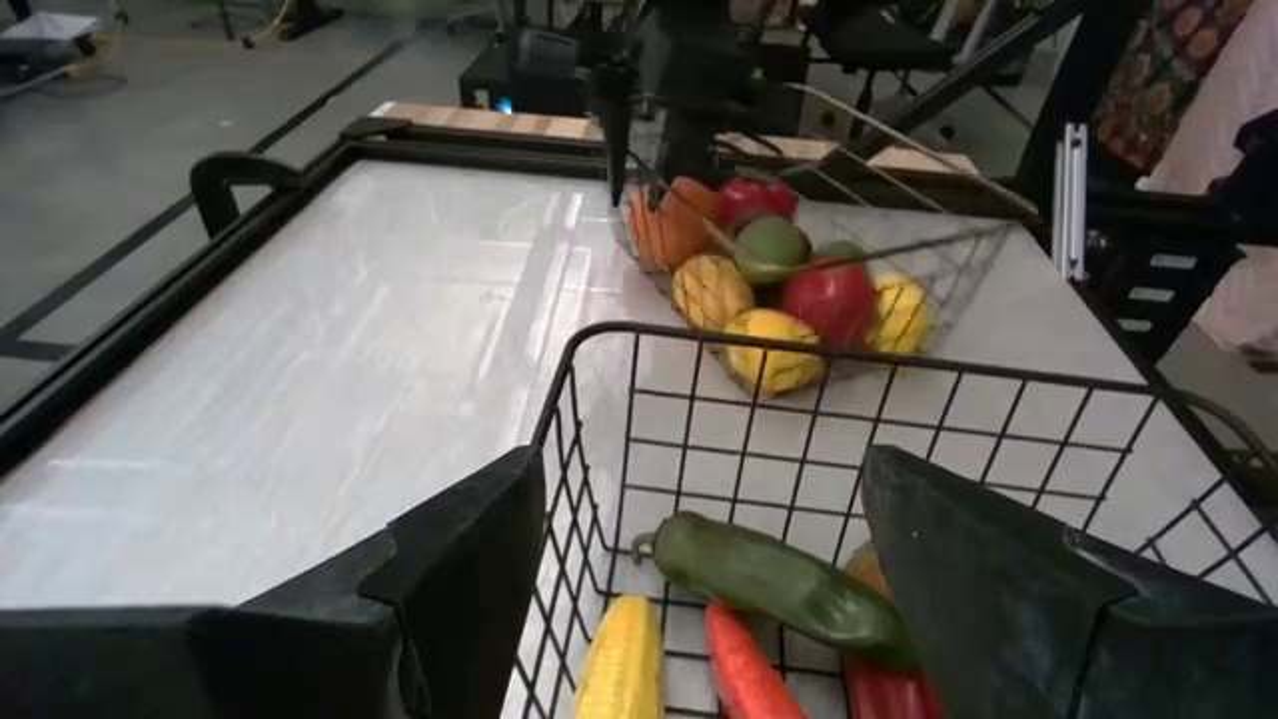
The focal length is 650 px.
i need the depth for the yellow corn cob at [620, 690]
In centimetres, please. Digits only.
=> 24.3
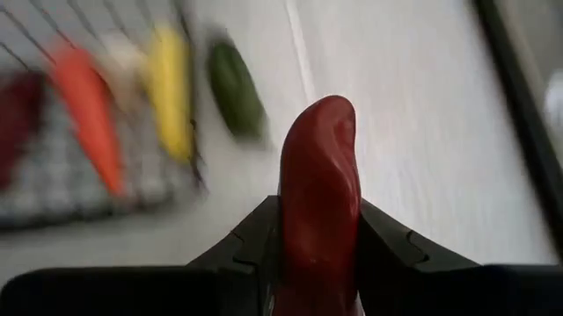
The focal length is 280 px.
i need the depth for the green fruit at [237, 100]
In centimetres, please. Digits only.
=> 25.7
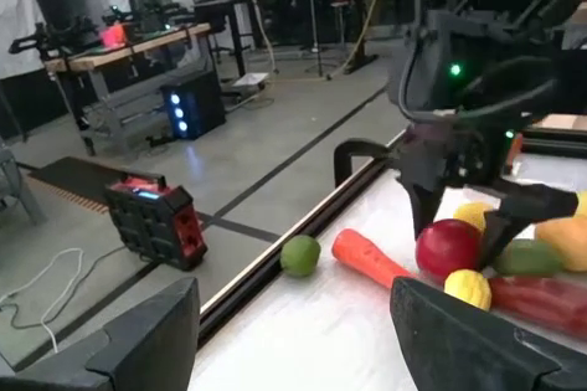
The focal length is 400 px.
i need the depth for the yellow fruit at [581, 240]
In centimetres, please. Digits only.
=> 39.5
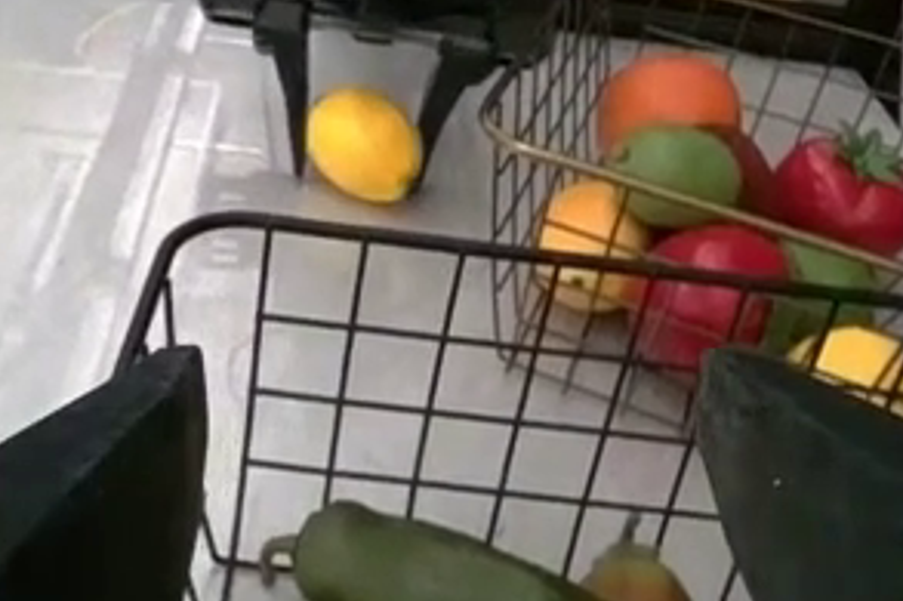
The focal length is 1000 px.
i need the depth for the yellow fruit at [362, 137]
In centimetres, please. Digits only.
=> 49.5
